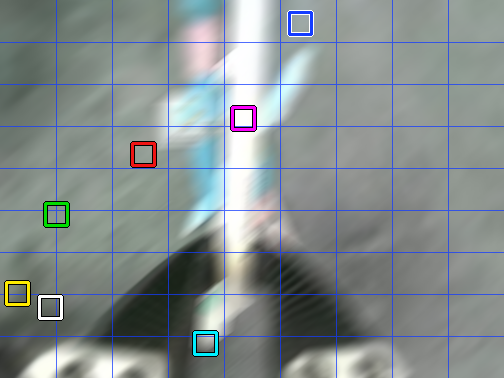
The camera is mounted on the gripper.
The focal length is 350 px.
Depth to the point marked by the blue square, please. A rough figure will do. 10 inches
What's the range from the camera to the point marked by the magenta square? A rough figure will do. 5 inches
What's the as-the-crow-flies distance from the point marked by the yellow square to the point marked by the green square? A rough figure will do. 2 inches
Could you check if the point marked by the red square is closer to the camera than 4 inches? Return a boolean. false
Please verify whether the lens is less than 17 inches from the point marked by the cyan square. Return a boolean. true
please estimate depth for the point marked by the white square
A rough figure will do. 9 inches
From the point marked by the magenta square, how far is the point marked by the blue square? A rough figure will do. 6 inches
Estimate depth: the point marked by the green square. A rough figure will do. 9 inches
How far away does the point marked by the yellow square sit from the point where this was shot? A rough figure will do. 9 inches
